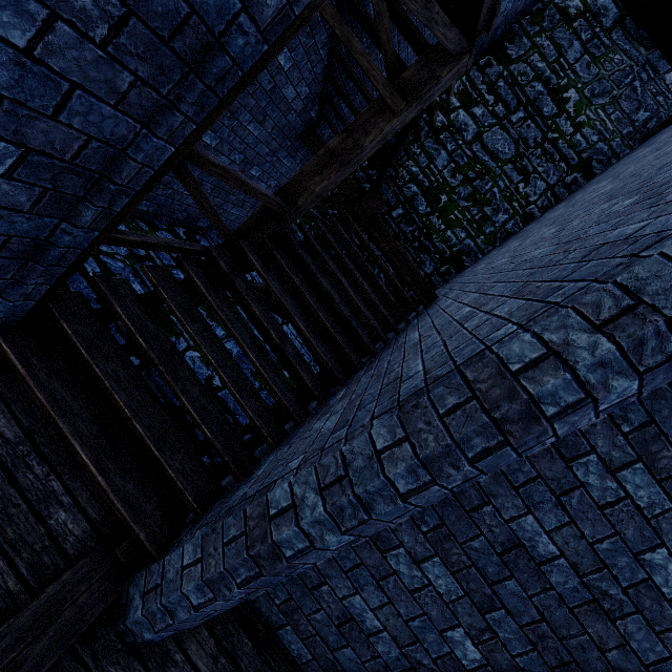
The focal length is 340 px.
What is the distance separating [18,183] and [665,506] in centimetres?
409

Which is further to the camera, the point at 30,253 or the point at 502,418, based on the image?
the point at 30,253

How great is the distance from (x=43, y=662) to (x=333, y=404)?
239 cm

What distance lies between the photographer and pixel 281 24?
5.65 ft

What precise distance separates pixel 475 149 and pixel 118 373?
922 centimetres

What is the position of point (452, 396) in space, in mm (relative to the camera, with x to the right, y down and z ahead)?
(559, 291, 1619)

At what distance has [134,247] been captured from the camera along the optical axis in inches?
113

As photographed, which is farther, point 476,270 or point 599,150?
point 599,150

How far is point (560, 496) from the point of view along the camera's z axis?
2.27 meters

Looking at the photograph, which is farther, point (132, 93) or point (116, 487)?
point (116, 487)

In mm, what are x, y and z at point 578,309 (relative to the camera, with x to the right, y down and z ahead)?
(1063, -118, 1476)

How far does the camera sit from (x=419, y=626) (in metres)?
2.64

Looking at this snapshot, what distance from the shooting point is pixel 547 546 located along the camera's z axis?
7.66ft

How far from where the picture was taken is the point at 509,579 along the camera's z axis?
243cm

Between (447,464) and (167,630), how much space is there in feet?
6.94

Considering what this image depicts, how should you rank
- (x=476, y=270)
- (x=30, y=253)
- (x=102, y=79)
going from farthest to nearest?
(x=476, y=270)
(x=30, y=253)
(x=102, y=79)

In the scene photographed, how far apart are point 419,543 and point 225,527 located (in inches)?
57.1

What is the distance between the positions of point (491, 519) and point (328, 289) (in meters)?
3.13

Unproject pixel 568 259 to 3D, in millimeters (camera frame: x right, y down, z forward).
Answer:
(1582, -518, 2285)

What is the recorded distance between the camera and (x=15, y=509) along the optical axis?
212cm

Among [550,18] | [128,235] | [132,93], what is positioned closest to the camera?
[132,93]

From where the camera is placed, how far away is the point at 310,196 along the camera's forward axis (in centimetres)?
403

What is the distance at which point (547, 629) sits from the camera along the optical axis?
95.3 inches
